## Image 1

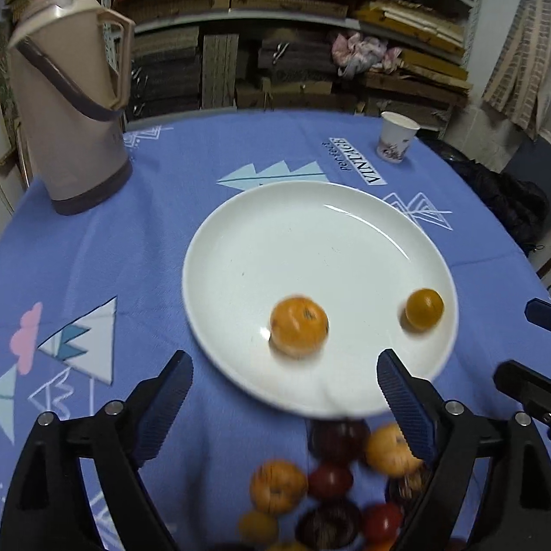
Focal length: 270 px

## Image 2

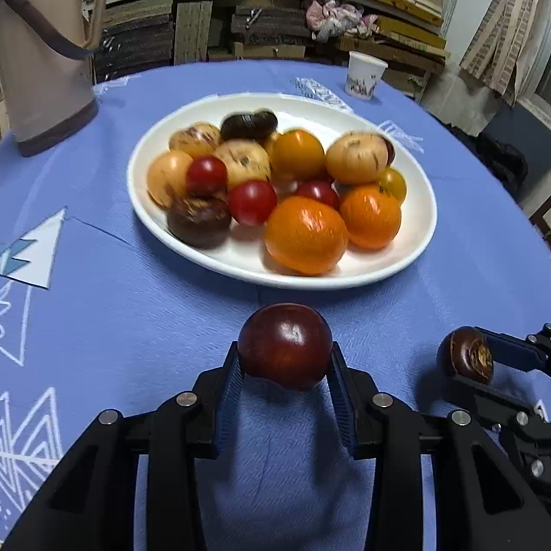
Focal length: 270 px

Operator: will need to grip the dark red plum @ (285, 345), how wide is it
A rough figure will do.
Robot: approximately 4 centimeters
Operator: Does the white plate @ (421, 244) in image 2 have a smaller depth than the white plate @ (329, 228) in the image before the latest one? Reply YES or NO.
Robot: YES
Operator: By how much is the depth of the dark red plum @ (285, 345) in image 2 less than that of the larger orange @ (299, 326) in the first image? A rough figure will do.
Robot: 9 centimeters
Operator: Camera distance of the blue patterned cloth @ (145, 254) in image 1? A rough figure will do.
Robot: approximately 27 centimeters
